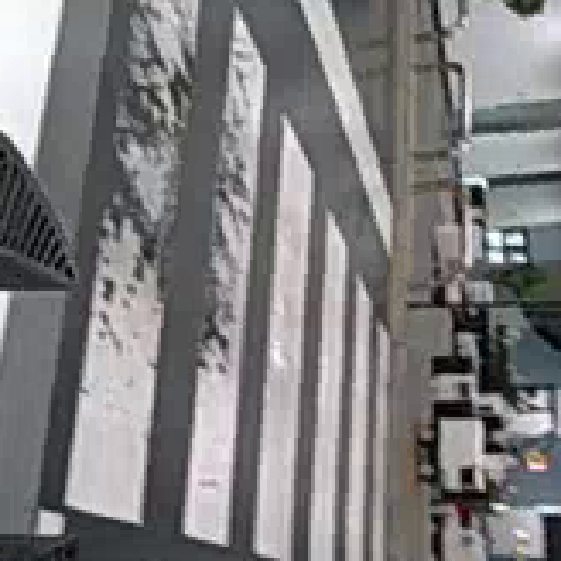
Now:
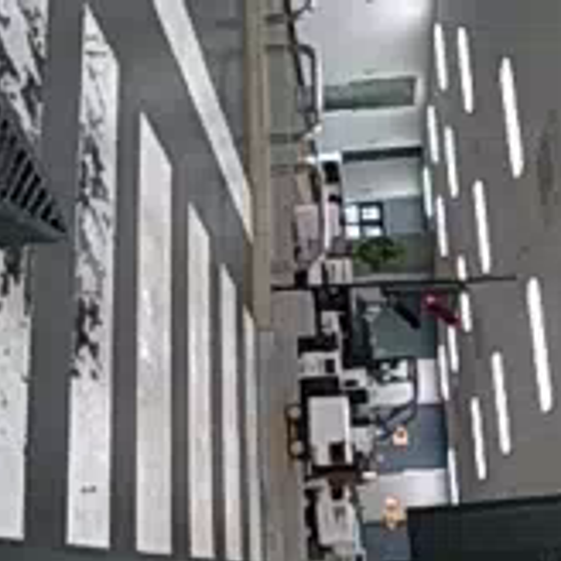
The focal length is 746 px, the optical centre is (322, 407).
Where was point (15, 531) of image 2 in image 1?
[133, 515]
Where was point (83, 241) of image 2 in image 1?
[220, 236]
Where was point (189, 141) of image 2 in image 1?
[333, 152]
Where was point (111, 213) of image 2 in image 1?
[249, 213]
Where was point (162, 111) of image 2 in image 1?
[306, 119]
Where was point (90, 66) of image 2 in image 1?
[237, 68]
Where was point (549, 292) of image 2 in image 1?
out of view
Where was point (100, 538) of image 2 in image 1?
[219, 535]
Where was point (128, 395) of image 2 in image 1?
[255, 394]
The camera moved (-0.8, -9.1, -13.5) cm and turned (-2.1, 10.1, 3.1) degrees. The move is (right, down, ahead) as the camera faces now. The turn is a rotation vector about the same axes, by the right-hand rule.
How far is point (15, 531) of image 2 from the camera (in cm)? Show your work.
Same point in image 1: (133, 515)
Lens distortion: small
Without the rotation = (133, 515) rotated by (2.1, -10.1, -3.1) degrees = (-8, 507)
Shift in y = 507 - 531 = -24 px
Pixels from centre = 507 - 407 = 100 px
Depth = (focal length * move down - pixels from centre * move ahead) / shift = (746 * (-9.1) - 100 * (-13.5)) / (-24) = (-6788.6 - (-1350)) / (-24) = -5438.6 / (-24) = 226.6 cm
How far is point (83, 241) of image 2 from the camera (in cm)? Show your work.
Same point in image 1: (220, 236)
Lens distortion: small
Without the rotation = (220, 236) rotated by (2.1, -10.1, -3.1) degrees = (69, 209)
Shift in y = 209 - 241 = -32 px
Pixels from centre = 209 - 407 = -198 px
Depth = (focal length * move down - pixels from centre * move ahead) / shift = (746 * (-9.1) - (-198) * (-13.5)) / (-32) = (-6788.6 - 2673) / (-32) = -9461.6 / (-32) = 295.7 cm
